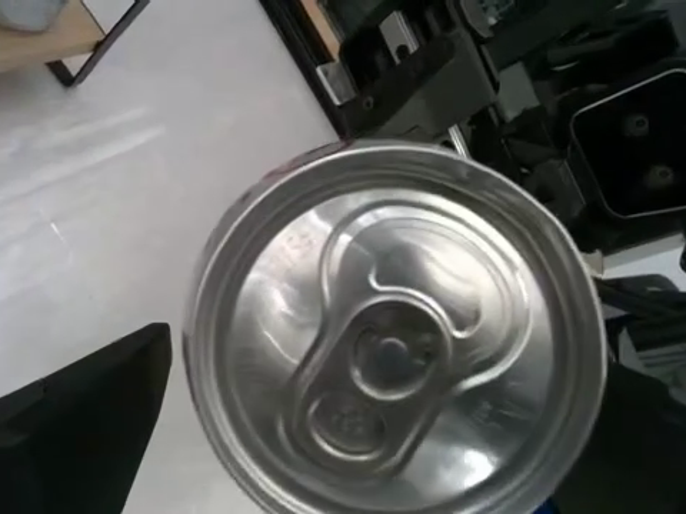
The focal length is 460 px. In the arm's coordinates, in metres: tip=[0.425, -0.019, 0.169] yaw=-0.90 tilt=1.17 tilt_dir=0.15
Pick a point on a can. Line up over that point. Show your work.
Can: at (393, 337)
Where the gripper would land: (13, 442)
Error right in the image ≈ -0.027 m, after correcting for the viewing angle (in raw pixels, the point is right of the landing spot)
Error up in the image ≈ -0.017 m, after correcting for the viewing angle (in raw pixels, the point is above the landing spot)
Image right, in the arm's axes = (cos(yaw), sin(yaw)) = (cos(-0.90), sin(-0.90)) = (0.622, -0.783)
Image up, in the arm's axes = (-sin(yaw), cos(yaw)) = (0.783, 0.622)
Move = error right * image right + error up * image up = -0.027 * (0.622, -0.783) + (-0.017) * (0.783, 0.622) = (-0.030, 0.011) m
Goal = tip + move = (0.425, -0.019) + (-0.030, 0.011) = (0.395, -0.008) m
Distance to move = sqrt((-0.030)^2 + 0.011^2) = 0.032 m
Lined up before moving (within 0.02 m)? 0.032 >= 0.02, so no
